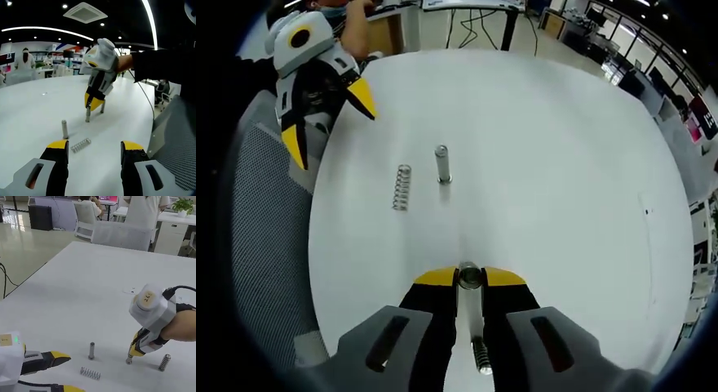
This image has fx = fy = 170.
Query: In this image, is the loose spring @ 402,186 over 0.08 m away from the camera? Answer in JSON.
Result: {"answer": true}
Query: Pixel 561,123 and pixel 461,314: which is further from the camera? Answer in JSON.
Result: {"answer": "pixel 561,123"}
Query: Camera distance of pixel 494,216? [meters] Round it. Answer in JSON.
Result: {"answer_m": 0.19}
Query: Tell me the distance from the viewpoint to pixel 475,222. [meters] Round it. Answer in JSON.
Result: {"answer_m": 0.18}
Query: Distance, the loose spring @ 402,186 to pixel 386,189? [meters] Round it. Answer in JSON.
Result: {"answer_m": 0.02}
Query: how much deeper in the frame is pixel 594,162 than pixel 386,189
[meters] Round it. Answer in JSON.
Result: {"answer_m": 0.03}
